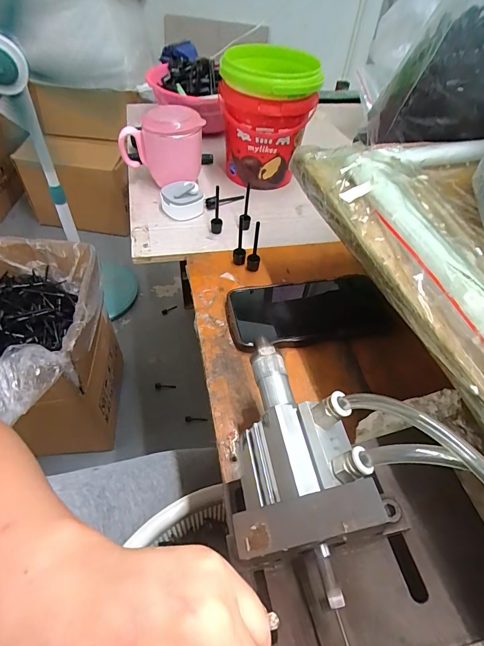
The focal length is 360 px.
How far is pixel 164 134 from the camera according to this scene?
0.46 metres

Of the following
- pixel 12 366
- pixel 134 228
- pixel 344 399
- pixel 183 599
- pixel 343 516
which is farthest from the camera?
pixel 12 366

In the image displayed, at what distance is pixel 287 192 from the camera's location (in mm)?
550

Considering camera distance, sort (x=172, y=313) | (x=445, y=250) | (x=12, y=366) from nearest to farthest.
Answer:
(x=445, y=250), (x=12, y=366), (x=172, y=313)

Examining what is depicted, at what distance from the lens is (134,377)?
3.712 feet

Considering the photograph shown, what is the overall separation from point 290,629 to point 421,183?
0.32m

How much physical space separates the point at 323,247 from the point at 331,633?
38.1cm

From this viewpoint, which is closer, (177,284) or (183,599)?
(183,599)

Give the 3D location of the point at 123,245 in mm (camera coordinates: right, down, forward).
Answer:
(-525, -341, 1583)

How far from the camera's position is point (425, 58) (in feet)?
1.16

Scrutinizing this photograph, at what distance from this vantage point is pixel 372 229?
0.26 m

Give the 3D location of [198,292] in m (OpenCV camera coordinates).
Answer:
(-0.048, -0.034, 0.395)

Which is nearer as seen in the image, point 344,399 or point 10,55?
point 344,399

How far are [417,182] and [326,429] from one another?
0.22 meters

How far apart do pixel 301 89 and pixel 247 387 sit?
0.38m

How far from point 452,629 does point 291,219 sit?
1.456 feet

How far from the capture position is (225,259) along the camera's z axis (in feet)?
1.43

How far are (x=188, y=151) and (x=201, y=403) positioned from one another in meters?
0.75

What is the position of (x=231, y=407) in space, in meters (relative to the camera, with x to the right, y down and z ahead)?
(-0.009, 0.073, 0.311)

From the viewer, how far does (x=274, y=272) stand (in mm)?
423

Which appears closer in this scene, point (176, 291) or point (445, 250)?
point (445, 250)

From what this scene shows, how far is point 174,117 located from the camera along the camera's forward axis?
1.520 ft

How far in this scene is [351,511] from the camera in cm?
16.4
